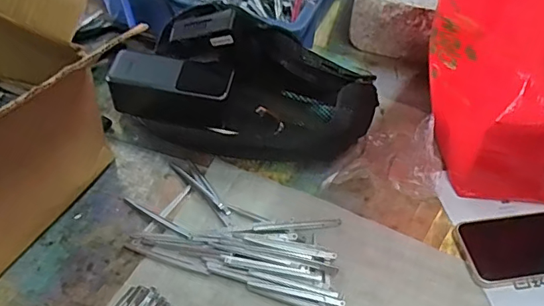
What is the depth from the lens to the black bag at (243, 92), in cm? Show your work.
Opposite edges: (118, 51), (337, 155)
True size parallel to the image plane ≈ 27.0 cm
Size in pixels = √((337 − 118)² + (155 − 51)²) = 242 px
Focal length ≈ 500 px
Depth = focal length × true size ÷ size in pixels = 500 × 27.0 ÷ 242 = 55.8 cm
